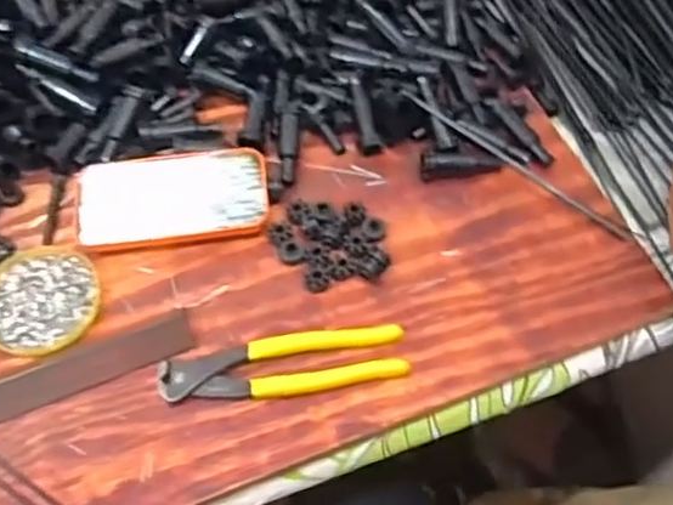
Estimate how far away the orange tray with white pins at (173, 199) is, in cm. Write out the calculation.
Opposite edges: (76, 210), (267, 189)
Physical span across the view ~ 14.9 cm
Span in the image = sqrt((267 - 76)**2 + (210 - 189)**2) = 192 px
Focal length ~ 730 px
Distance = focal length * physical span / span in the image = 730 * 14.9 / 192 = 56.7 cm
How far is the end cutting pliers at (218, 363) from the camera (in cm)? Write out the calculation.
Opposite edges: (158, 379), (401, 338)
Physical span across the view ~ 16.9 cm
Span in the image = sqrt((401 - 158)**2 + (379 - 338)**2) = 246 px
Distance = focal length * physical span / span in the image = 730 * 16.9 / 246 = 50.2 cm
